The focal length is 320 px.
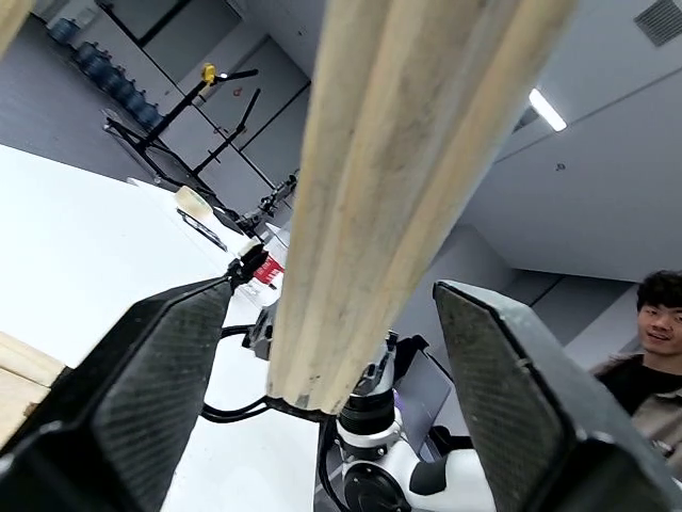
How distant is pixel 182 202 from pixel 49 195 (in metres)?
0.538

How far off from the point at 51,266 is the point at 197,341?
440 mm

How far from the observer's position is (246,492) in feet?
1.210

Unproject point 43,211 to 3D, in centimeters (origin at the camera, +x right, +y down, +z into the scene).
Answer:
(-41.8, -8.5, 45.1)

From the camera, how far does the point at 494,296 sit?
7.9 centimetres

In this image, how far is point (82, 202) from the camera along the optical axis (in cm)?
55.6

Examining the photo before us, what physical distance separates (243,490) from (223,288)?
0.370m

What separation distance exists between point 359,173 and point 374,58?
0.068ft

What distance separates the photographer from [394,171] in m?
0.069

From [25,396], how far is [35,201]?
1.124 ft

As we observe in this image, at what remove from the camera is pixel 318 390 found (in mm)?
139

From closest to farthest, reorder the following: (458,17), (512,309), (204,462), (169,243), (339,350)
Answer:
(458,17) → (512,309) → (339,350) → (204,462) → (169,243)

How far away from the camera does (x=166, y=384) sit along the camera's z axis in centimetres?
6.5

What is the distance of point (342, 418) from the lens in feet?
1.093

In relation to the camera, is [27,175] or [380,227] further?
[27,175]

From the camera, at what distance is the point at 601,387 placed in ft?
0.181

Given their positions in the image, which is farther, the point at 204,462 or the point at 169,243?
the point at 169,243

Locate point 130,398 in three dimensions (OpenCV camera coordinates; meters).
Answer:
(-0.035, 0.021, 0.054)

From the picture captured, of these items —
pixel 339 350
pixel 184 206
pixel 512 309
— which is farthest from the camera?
pixel 184 206

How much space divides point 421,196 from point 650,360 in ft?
4.016

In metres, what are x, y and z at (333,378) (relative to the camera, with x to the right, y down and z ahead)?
(-0.003, 0.044, 0.133)

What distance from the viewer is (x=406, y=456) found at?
0.345 m
